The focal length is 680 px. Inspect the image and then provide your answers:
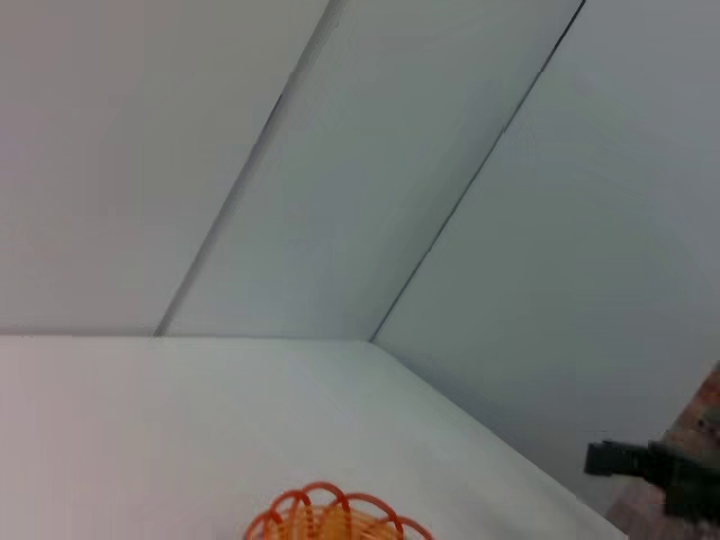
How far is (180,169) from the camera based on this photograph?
0.477 m

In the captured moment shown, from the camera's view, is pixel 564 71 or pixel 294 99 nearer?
pixel 294 99

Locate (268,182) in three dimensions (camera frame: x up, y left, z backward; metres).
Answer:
(0.074, 0.069, -0.559)

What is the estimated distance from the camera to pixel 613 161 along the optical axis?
0.794 metres

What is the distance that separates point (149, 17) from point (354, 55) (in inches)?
7.80

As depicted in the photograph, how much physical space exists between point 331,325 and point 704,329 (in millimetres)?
411

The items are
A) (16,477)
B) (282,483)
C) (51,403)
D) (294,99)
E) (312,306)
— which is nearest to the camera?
(16,477)

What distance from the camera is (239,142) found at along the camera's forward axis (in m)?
0.506

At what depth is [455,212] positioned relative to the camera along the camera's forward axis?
2.871 feet

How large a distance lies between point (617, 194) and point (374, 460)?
0.434m

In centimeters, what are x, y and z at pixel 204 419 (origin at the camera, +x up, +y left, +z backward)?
(-10.2, 10.4, -48.3)

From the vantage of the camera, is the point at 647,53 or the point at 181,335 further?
the point at 647,53

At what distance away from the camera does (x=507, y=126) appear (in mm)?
851

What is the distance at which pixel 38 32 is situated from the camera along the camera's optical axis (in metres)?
0.355

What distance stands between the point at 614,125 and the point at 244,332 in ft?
1.586

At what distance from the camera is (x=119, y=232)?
1.539 ft

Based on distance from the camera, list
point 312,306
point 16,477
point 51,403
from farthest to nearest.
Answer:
point 312,306 → point 51,403 → point 16,477

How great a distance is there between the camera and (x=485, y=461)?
2.373 ft

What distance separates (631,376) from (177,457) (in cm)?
55.8

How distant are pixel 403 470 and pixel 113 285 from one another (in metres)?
0.283

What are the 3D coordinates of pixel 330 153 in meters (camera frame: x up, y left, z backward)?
(0.105, 0.020, -0.600)

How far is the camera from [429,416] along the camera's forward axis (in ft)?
2.489
